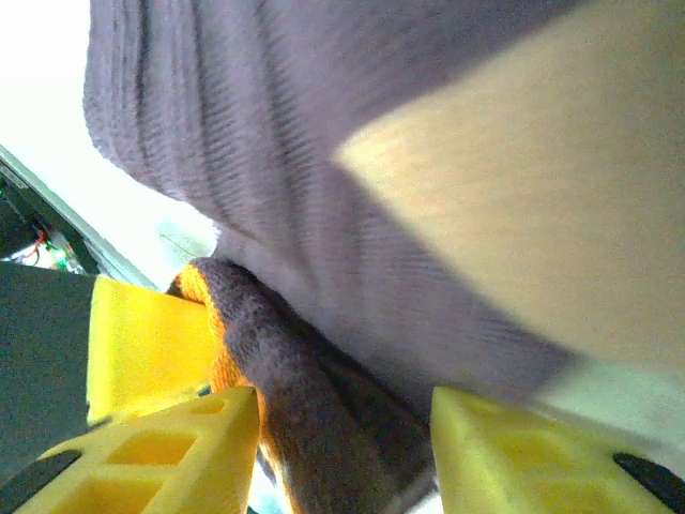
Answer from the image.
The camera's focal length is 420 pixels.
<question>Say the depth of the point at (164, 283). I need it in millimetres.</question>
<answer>229 millimetres</answer>
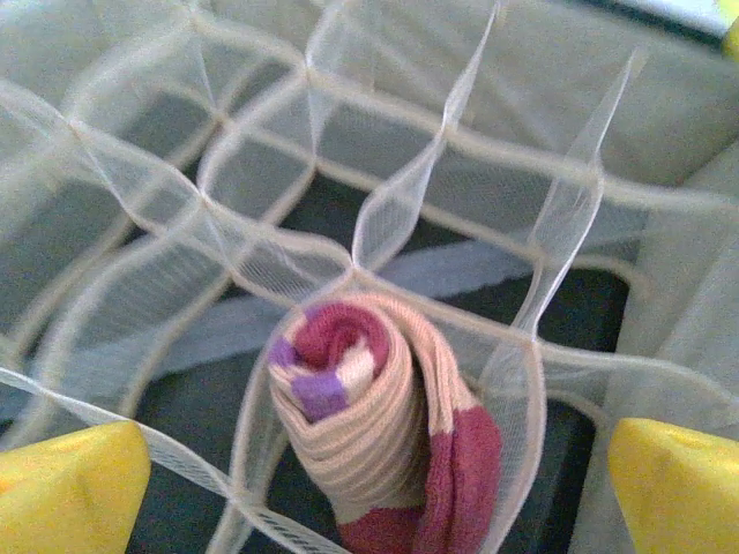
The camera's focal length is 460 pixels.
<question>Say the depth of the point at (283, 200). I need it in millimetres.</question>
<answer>247 millimetres</answer>
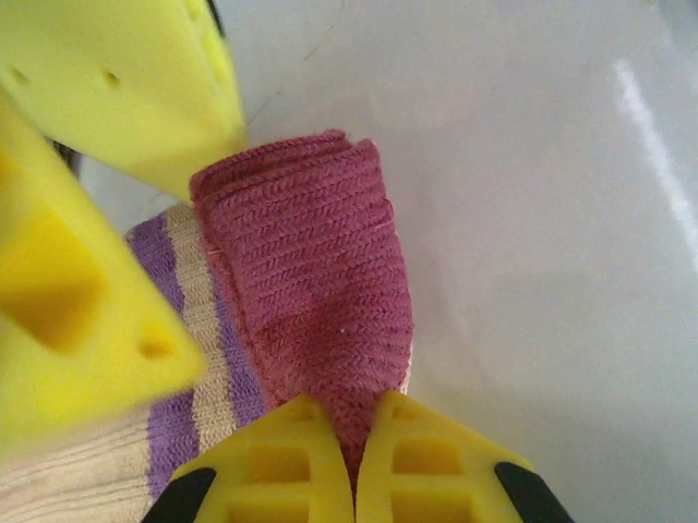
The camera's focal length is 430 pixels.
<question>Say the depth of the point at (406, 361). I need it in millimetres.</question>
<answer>92 millimetres</answer>
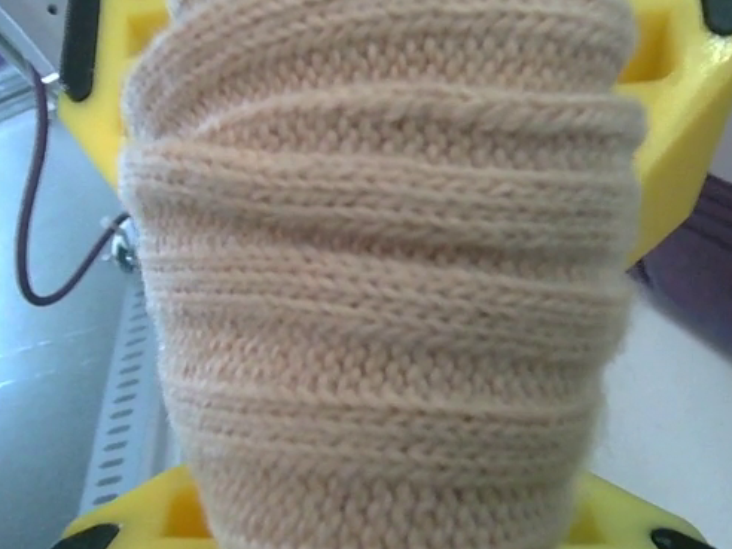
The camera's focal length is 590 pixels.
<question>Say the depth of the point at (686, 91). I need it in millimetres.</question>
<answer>69 millimetres</answer>
